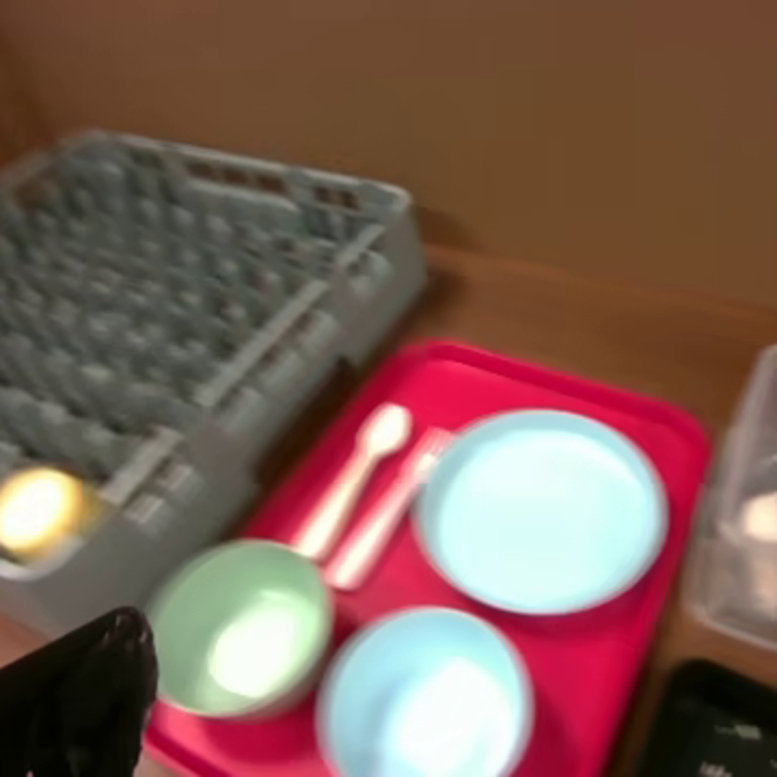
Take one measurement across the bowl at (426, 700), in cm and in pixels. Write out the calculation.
Real size ≈ 12.6 cm
Opposite edges: (322, 692), (532, 692)
Size in pixels = 532 - 322 = 210 px
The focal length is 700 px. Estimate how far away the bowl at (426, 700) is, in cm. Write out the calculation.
Distance from the camera = focal length · real size / size in pixels = 700 · 12.6 / 210 = 42.0 cm
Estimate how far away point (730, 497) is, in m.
0.43
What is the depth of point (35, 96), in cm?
92.8
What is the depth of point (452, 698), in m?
0.44
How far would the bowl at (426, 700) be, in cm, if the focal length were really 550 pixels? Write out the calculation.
Distance from the camera = focal length · real size / size in pixels = 550 · 12.6 / 210 = 33.0 cm
